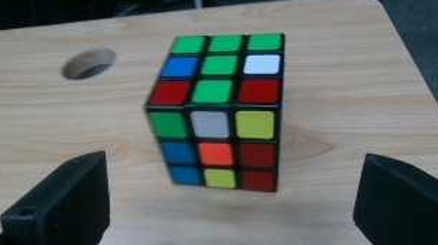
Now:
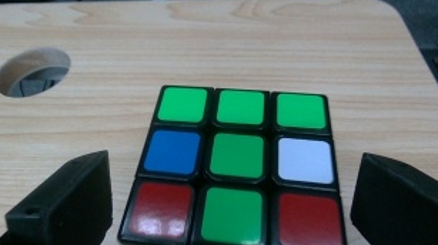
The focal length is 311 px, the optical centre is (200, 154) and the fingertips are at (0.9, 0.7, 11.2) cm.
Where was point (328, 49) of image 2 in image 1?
[317, 32]
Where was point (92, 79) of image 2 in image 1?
[131, 65]
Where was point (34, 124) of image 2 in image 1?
[90, 95]
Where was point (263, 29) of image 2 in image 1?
[264, 22]
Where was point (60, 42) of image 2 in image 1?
[109, 43]
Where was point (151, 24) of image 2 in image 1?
[178, 27]
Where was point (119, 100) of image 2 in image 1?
[151, 76]
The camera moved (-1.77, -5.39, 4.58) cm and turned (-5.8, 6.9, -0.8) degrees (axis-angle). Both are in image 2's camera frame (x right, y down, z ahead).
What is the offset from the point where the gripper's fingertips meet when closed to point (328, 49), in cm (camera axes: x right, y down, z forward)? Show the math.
Same point in image 1: (317, 32)
Lens distortion: small
Without the rotation = (317, 32) rotated by (5.8, -6.9, 0.8) degrees = (282, 1)
Parallax in y = 1 - 49 = -48 px
Pixels from centre = 1 - 154 = -153 px
Depth = (focal length × move down - pixels from centre × move ahead) / parallax = (311 × (-5.39) - (-153) × 4.58) / (-48) = (-1676.29 - (-700.74)) / (-48) = -975.55 / (-48) = 20.3 cm
Right of the camera ≈ 8.5 cm
Down from the camera ≈ -7.0 cm
Offset = (right, down, depth) - fingertips = (8.5, -7.0, 20.3) - (0.9, 0.7, 11.2) = (7.6, -7.7, 9.1) cm
Between the fingers? no
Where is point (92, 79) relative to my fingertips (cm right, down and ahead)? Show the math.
Same point in image 1: (131, 65)
Lens distortion: small
Without the rotation = (131, 65) rotated by (5.8, -6.9, 0.8) degrees = (89, 25)
Parallax in y = 25 - 79 = -54 px
Pixels from centre = 25 - 154 = -129 px
Depth = (focal length × move down - pixels from centre × move ahead) / parallax = (311 × (-5.39) - (-129) × 4.58) / (-54) = (-1676.29 - (-590.82)) / (-54) = -1085.47 / (-54) = 20.1 cm
Right of the camera ≈ -7.1 cm
Down from the camera ≈ -5.0 cm
Offset = (right, down, depth) - fingertips = (-7.1, -5.0, 20.1) - (0.9, 0.7, 11.2) = (-8.0, -5.7, 8.9) cm
Between the fingers? no
